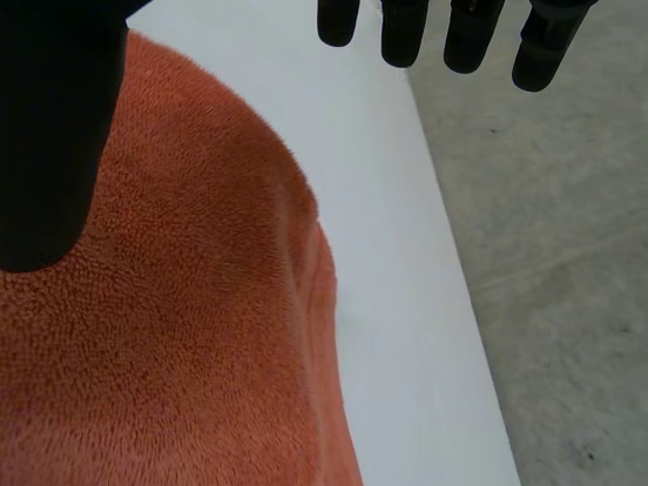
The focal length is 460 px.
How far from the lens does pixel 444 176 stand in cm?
69.1

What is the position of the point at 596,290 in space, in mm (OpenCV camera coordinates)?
(304, 53, 518)

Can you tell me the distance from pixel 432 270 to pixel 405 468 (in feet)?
0.83

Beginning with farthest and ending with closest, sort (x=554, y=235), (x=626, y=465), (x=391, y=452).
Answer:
1. (x=554, y=235)
2. (x=626, y=465)
3. (x=391, y=452)

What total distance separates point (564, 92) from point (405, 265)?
335 mm

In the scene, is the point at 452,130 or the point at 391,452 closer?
the point at 391,452

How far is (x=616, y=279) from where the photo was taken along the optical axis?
0.51 metres

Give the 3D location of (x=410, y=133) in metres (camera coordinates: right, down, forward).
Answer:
(0.128, -0.164, 0.688)

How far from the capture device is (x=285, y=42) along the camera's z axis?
50.3 centimetres

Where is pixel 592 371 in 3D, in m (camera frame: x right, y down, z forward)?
(0.287, 0.138, 0.499)

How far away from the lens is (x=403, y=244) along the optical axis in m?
0.52

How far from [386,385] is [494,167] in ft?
1.27

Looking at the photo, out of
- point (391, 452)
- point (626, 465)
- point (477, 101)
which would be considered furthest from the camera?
point (477, 101)

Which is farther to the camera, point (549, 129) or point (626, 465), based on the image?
point (549, 129)

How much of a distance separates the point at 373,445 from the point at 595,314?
0.32m

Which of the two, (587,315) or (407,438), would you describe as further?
(587,315)

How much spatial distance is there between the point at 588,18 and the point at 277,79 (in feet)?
1.47

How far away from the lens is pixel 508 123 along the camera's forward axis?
647 millimetres

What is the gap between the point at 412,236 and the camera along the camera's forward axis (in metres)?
0.55

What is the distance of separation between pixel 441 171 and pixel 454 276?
0.18 metres

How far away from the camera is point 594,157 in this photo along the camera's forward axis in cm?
55.9

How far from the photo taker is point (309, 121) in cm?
48.2

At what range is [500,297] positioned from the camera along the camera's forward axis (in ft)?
1.92
